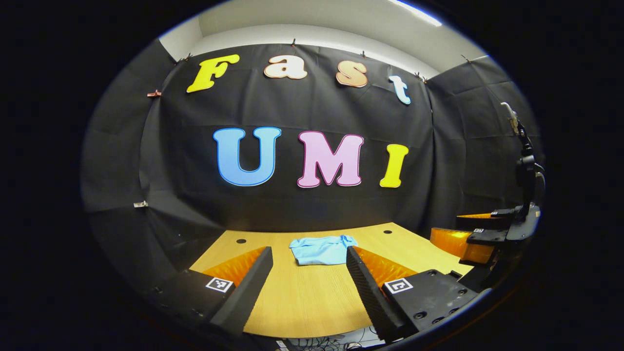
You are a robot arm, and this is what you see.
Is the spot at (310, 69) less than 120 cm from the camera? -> yes
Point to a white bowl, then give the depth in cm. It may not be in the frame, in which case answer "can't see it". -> can't see it
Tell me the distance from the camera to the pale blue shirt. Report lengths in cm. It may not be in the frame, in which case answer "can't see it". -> 66.6 cm
